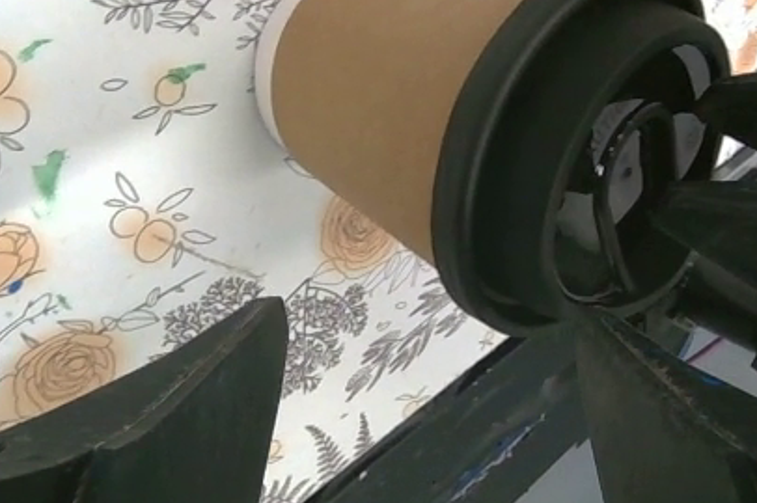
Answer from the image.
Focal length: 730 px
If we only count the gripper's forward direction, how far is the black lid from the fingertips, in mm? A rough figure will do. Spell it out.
twenty-two millimetres
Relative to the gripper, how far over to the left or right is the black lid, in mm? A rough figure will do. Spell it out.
twenty-seven millimetres to the right
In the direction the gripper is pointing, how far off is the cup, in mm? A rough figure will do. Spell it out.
twenty-one millimetres
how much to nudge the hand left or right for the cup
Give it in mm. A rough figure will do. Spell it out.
twelve millimetres to the right
